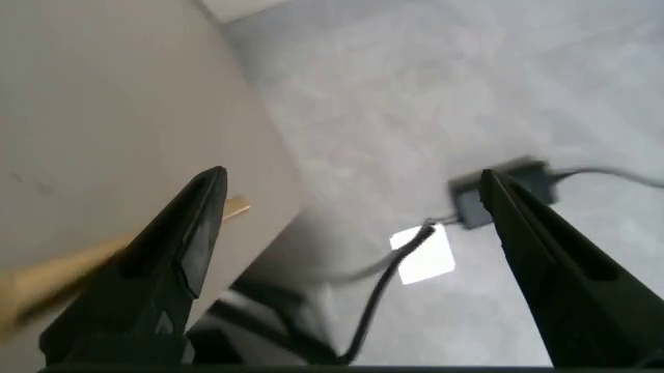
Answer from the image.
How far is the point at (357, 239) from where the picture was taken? Approx. 75.7 cm.
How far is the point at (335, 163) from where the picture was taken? Approx. 74.3 cm.
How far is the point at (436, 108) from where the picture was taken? Approx. 73.3 cm.
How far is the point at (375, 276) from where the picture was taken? Approx. 76.0 cm.
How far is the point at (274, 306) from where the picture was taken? Approx. 56.1 cm.
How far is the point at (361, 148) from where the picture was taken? Approx. 73.7 cm.
